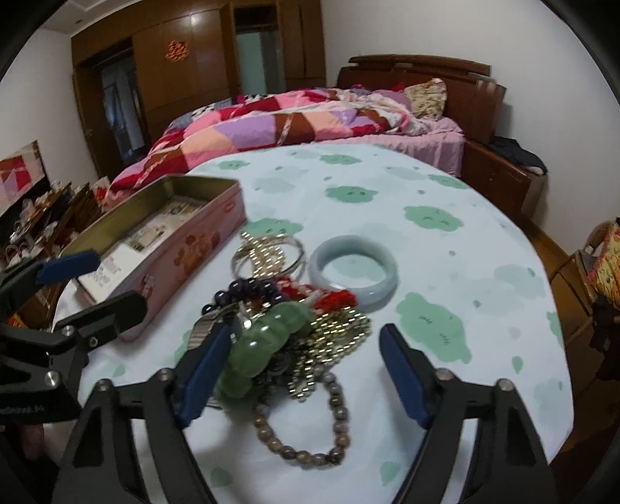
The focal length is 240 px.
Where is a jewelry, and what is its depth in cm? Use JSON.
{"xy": [371, 296], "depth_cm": 16.7}
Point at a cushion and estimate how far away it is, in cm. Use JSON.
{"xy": [429, 97], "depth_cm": 118.8}
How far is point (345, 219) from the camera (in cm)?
25.4
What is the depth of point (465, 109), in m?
1.075
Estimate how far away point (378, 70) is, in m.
1.682
